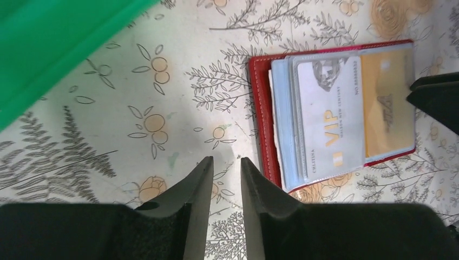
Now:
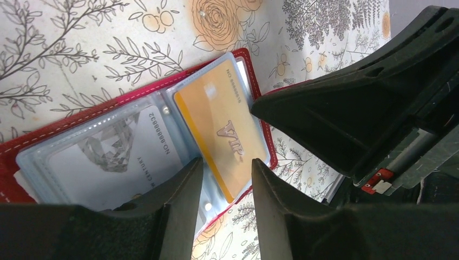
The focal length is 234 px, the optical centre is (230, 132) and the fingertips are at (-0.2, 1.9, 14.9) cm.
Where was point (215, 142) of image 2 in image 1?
[373, 104]
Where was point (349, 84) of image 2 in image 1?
out of view
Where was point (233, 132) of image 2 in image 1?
[389, 104]
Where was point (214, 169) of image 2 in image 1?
[365, 123]
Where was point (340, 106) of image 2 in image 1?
out of view
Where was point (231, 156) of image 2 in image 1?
[381, 122]
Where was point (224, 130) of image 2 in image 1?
[383, 98]
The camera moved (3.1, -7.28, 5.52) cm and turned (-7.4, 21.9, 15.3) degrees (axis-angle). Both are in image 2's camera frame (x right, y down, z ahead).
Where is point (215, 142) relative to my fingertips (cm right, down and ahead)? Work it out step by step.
In image 1: (373, 104)
Lens distortion: small
Without the rotation = (373, 104) rotated by (7.4, -21.9, -15.3) degrees = (258, 56)
Disparity in y = 56 - 142 = -86 px
Pixels from centre = 56 - 132 = -76 px
Depth = (focal length * move down - pixels from centre * move ahead) / disparity = (234 * (-7.28) - (-76) * 5.52) / (-86) = (-1703.52 - (-419.52)) / (-86) = -1284 / (-86) = 14.9 cm
Right of the camera = (x - centre x) * depth / focal length = (215 - 230) * 14.9 / 234 = -1.0 cm
Down from the camera = (y - centre y) * depth / focal length = (142 - 132) * 14.9 / 234 = 0.6 cm
From the fingertips = (right, down, depth) - fingertips = (-1.0, 0.6, 14.9) - (-0.2, 1.9, 14.9) = (-0.8, -1.3, 0.0) cm
Between the fingers? maybe
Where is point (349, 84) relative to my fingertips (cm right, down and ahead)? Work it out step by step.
In image 1: out of view, so can't triangulate
Depth ≈ 13.0 cm
Right of the camera = (x - centre x) * depth / focal length = (349 - 230) * 13.0 / 234 = 6.6 cm
Down from the camera = (y - centre y) * depth / focal length = (84 - 132) * 13.0 / 234 = -2.7 cm
From the fingertips = (right, down, depth) - fingertips = (6.6, -2.7, 13.0) - (-0.2, 1.9, 14.9) = (6.8, -4.6, -1.9) cm
Between the fingers? no
